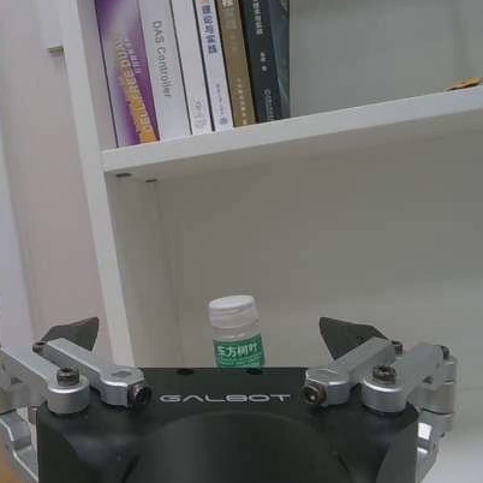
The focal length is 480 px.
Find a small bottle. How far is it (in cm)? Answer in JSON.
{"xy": [233, 314], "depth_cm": 38.6}
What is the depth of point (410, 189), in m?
0.606
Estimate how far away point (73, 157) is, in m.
0.665
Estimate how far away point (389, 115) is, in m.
0.377
